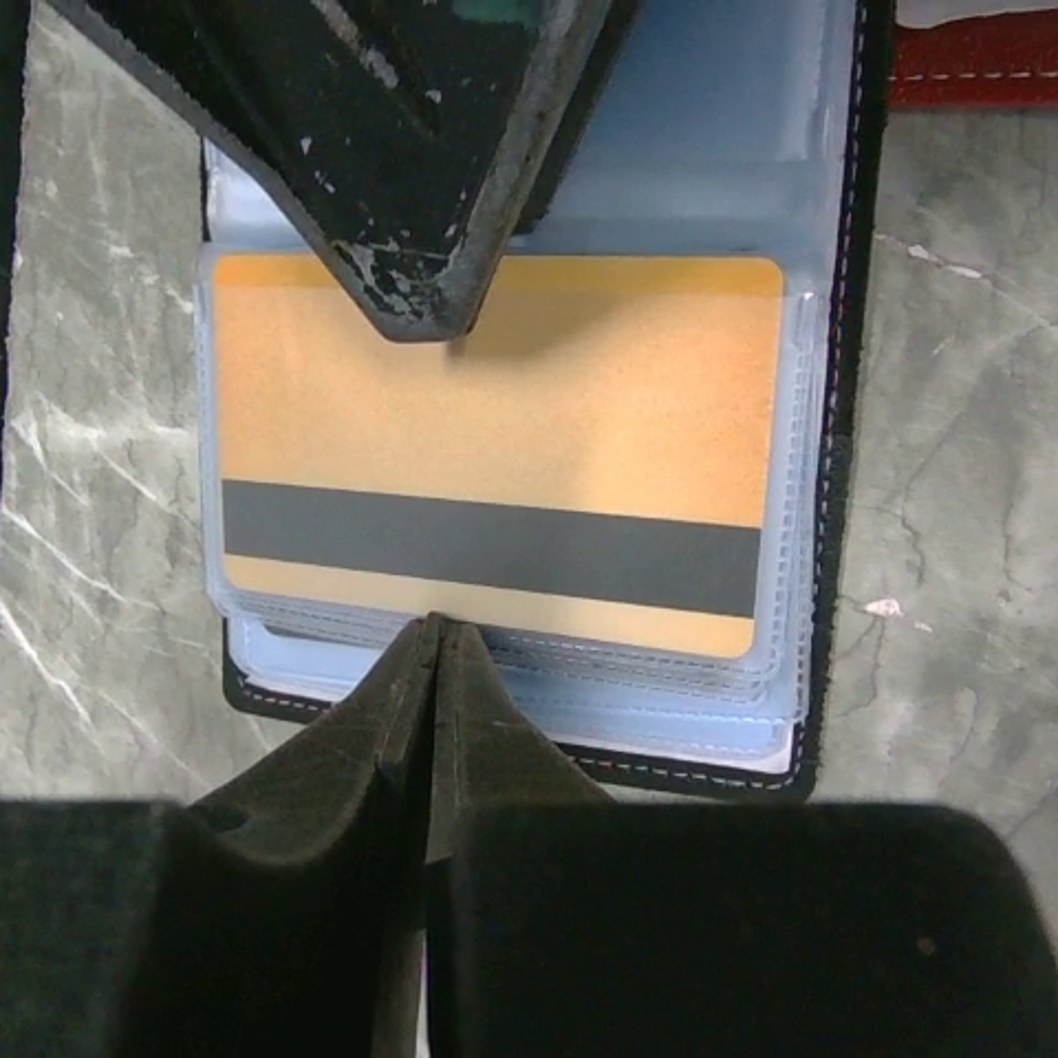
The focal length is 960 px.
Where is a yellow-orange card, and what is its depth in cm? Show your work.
Location: (508, 479)
Endpoints: (220, 452), (768, 457)
Size in the image = √((768 - 220)² + (457 - 452)²) = 548 px
Real size ≈ 8.5 cm
Depth = focal length × real size / size in the image = 960 × 8.5 / 548 = 14.9 cm
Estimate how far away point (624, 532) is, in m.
0.135
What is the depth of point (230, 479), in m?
0.156
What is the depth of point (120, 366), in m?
0.175
